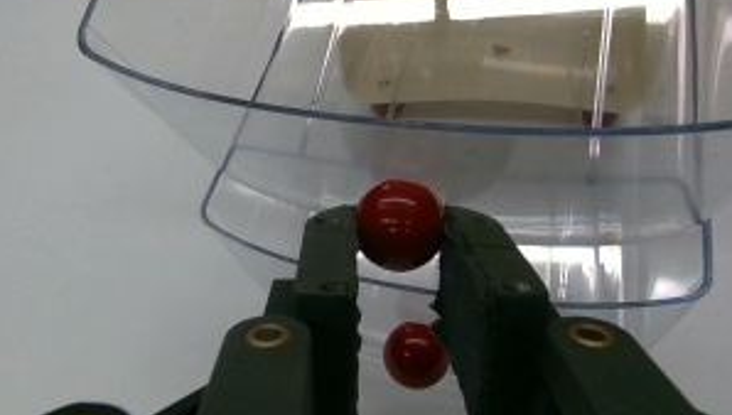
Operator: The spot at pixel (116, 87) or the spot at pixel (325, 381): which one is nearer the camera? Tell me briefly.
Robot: The spot at pixel (325, 381) is closer.
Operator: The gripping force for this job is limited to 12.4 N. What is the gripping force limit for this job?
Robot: The gripping force limit is 12.4 N.
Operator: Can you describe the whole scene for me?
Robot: Two dark gripper fingers reach in from the bottom, pinching a glossy red ball, and a second red ball is visible below it. Beyond them are clear plastic walls with bluish edges, and a beige shape shows through near the top. The surface around them is plain and pale grey.
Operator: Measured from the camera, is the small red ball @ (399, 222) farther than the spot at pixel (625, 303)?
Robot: No
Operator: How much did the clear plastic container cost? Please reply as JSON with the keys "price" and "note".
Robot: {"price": null, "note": "The photo doesn't show what the container cost, so I can't tell."}
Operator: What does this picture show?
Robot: A dark gripper holds a shiny red ball in front of a clear plastic container, with another red ball visible between its jaws lower down.
